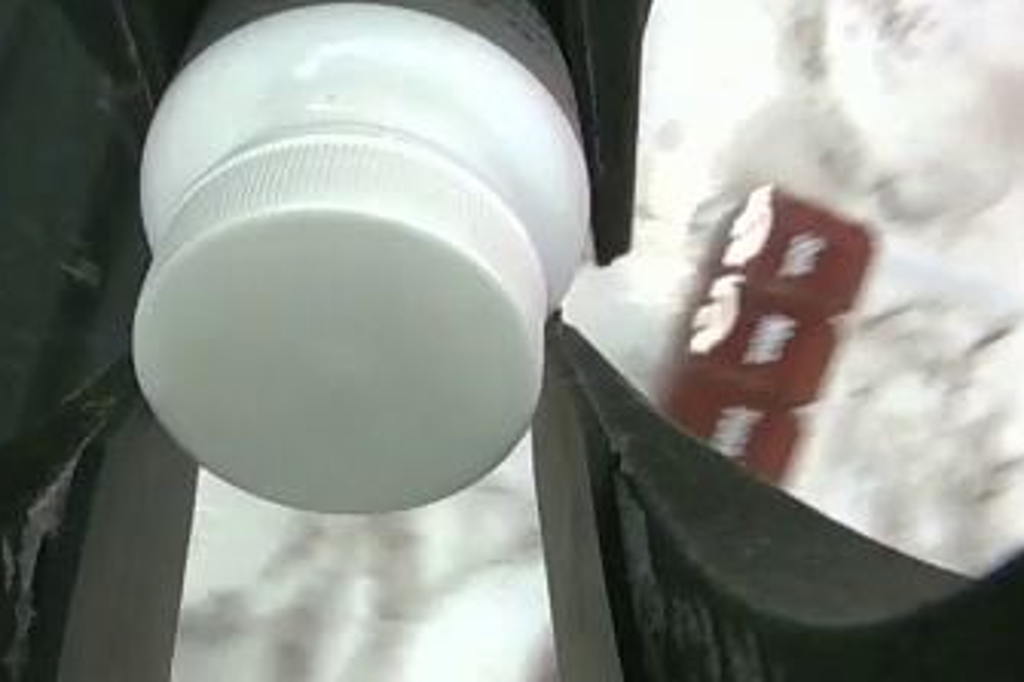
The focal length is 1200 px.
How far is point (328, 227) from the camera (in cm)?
10.5
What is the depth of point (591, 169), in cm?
15.5
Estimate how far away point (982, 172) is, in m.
0.370
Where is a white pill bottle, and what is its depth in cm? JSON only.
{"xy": [365, 169], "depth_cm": 10.9}
